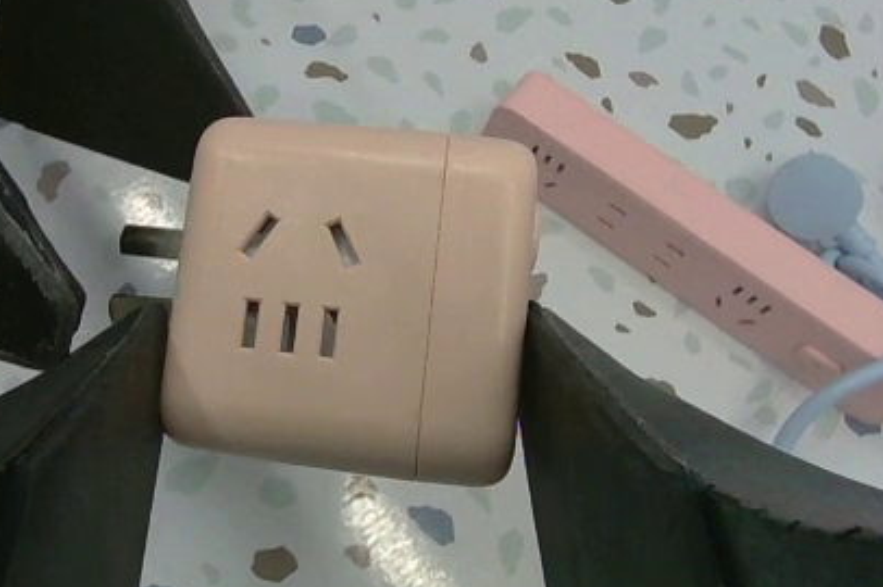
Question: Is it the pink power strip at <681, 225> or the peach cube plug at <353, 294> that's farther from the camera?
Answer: The pink power strip is the more distant one.

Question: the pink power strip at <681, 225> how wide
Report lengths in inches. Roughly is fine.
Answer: About 2 in, judging by the image.

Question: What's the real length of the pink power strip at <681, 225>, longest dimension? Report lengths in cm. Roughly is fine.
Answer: 17 cm, roughly.

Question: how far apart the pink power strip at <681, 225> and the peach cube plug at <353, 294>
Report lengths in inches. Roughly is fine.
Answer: Around 9 in.

